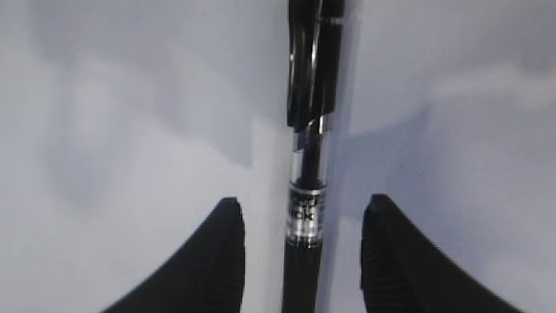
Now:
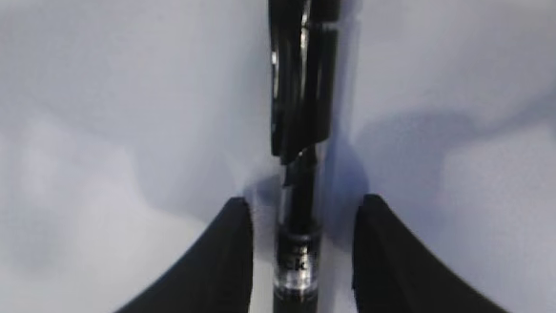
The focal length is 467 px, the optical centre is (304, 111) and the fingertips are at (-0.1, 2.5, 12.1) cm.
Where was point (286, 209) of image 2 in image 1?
[297, 169]
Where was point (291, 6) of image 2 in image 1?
[306, 4]
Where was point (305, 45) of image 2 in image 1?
[316, 36]
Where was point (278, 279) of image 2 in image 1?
[290, 227]
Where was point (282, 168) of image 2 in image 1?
[295, 135]
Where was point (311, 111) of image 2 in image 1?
[319, 90]
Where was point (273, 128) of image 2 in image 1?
[288, 104]
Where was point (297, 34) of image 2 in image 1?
[310, 27]
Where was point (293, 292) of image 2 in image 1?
[302, 239]
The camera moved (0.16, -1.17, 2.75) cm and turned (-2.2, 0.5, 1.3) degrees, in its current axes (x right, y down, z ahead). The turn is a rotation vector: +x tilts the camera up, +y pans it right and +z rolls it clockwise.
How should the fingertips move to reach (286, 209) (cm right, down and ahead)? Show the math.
Same point in image 1: (297, 169)
Lens distortion: small
Corrected for the turn = (297, 169) rotated by (2.2, -0.5, -1.3) degrees = (294, 151)
Parallax in y = 151 - 209 = -58 px
Pixels from centre = 151 - 111 = 40 px
Depth = (focal length * move down - pixels from centre * move ahead) / parallax = (467 * (-1.17) - 40 * 2.75) / (-58) = (-546.39 - 110) / (-58) = -656.39 / (-58) = 11.3 cm
Right of the camera = (x - centre x) * depth / focal length = (286 - 304) * 11.3 / 467 = -0.4 cm
Down from the camera = (y - centre y) * depth / focal length = (209 - 111) * 11.3 / 467 = 2.4 cm
From the fingertips = (right, down, depth) - fingertips = (-0.4, 2.4, 11.3) - (-0.1, 2.5, 12.1) = (-0.3, -0.1, -0.8) cm
Between the fingers? yes
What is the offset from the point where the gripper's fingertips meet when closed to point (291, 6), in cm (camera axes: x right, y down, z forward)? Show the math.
Same point in image 1: (306, 4)
Lens distortion: small
Corrected for the turn = (306, 4) rotated by (2.2, -0.5, -1.3) degrees = (299, -15)
Parallax in y = -15 - 6 = -21 px
Pixels from centre = -15 - 111 = -126 px
Depth = (focal length * move down - pixels from centre * move ahead) / parallax = (467 * (-1.17) - (-126) * 2.75) / (-21) = (-546.39 - (-346.5)) / (-21) = -199.89 / (-21) = 9.5 cm
Right of the camera = (x - centre x) * depth / focal length = (291 - 304) * 9.5 / 467 = -0.3 cm
Down from the camera = (y - centre y) * depth / focal length = (6 - 111) * 9.5 / 467 = -2.1 cm
From the fingertips = (right, down, depth) - fingertips = (-0.3, -2.1, 9.5) - (-0.1, 2.5, 12.1) = (-0.2, -4.6, -2.6) cm
Between the fingers? no
